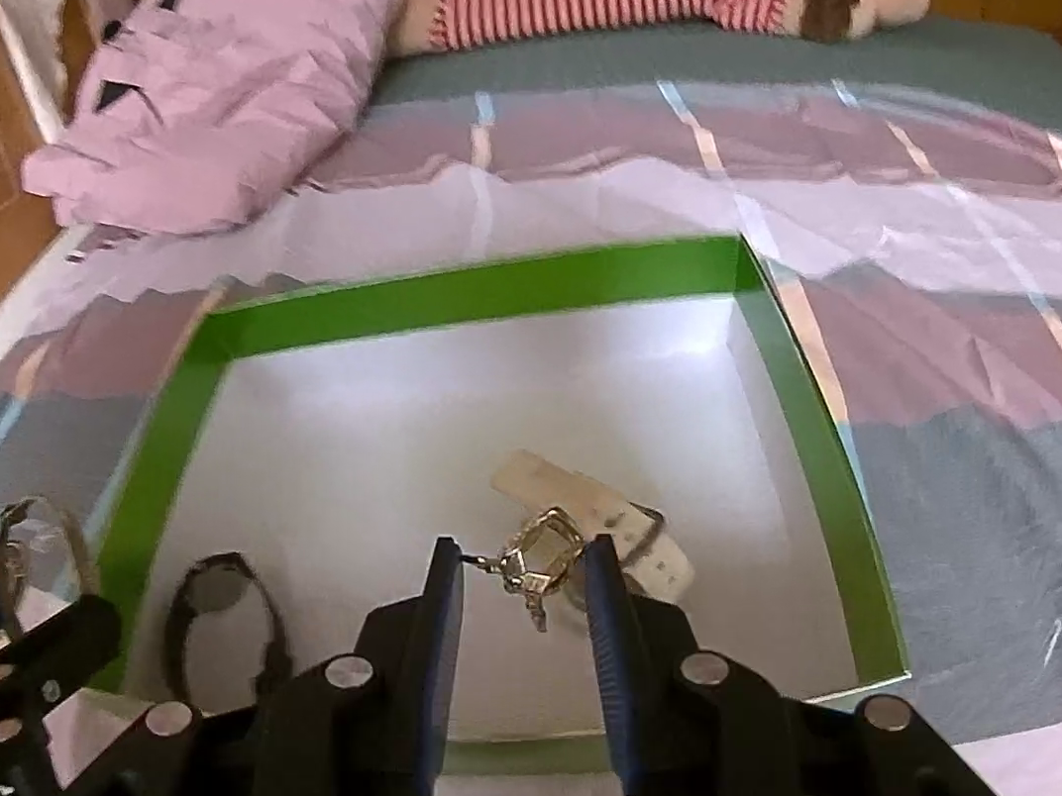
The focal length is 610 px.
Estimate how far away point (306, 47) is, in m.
0.581
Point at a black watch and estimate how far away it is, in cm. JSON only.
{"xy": [224, 620], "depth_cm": 24.9}
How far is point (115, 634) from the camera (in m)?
0.136
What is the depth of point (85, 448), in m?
0.348
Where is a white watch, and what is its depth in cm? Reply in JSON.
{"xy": [596, 516], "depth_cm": 19.5}
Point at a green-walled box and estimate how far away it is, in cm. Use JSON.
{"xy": [477, 288], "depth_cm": 28.6}
